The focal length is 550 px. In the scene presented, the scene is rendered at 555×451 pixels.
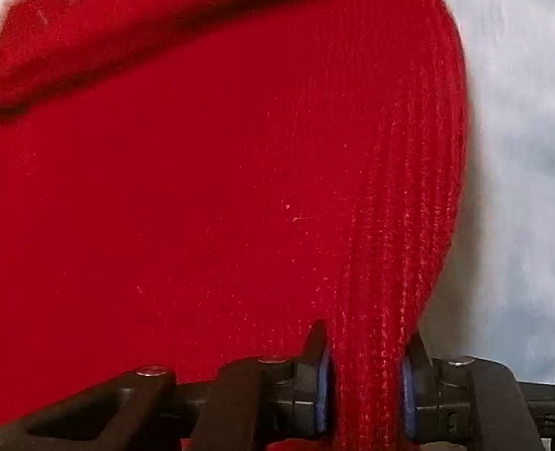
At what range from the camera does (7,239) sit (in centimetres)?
37.8

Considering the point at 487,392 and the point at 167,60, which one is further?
the point at 167,60

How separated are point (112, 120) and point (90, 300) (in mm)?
156

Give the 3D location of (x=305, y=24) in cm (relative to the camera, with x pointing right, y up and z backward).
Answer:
(1.6, 13.1, -34.4)

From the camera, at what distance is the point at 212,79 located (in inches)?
14.07

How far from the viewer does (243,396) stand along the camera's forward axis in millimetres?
86

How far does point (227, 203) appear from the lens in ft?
0.906

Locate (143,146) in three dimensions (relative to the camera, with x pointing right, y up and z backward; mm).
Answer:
(-89, 51, -355)

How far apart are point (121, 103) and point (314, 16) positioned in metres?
0.155

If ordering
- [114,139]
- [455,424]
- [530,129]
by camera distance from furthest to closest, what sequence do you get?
[114,139] → [530,129] → [455,424]

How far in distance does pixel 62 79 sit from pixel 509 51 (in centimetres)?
35.6

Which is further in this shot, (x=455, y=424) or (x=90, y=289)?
(x=90, y=289)

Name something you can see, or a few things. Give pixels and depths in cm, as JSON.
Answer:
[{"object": "garment", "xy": [196, 154], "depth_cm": 32.7}]

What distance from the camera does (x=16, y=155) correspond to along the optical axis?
431 millimetres

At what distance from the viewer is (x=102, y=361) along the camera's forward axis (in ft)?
0.842

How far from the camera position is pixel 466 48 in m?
0.296

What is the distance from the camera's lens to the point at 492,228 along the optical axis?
0.799 feet

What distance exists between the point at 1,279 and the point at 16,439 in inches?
11.93
